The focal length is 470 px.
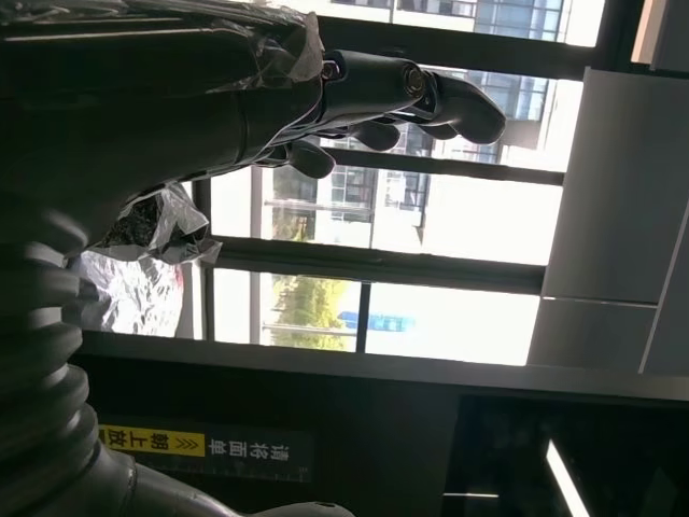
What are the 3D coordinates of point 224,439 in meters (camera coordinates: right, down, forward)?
(-0.084, 0.128, 0.335)

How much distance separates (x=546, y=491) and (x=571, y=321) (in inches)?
80.00

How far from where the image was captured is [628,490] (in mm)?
311

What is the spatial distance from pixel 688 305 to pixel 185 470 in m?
2.301

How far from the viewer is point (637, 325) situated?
2067mm

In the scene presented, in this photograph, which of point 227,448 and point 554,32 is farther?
point 554,32

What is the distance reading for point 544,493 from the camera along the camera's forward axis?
319mm

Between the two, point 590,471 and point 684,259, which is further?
point 684,259

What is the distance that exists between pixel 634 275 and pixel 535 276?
438 millimetres

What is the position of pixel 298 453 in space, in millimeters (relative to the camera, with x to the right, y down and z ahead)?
(-32, 139, 333)

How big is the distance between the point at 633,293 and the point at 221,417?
2219mm

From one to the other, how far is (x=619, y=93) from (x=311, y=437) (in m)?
2.062

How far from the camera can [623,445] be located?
30.4 centimetres

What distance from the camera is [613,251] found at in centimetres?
199.3

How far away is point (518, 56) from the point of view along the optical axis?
1932mm

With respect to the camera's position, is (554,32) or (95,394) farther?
(554,32)

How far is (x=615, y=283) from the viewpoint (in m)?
2.031

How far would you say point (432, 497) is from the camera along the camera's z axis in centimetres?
33.1

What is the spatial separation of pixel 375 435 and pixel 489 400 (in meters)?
0.083

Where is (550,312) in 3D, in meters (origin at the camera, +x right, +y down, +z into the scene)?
(0.983, 0.260, 2.123)

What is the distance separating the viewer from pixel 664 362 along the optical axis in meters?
2.027
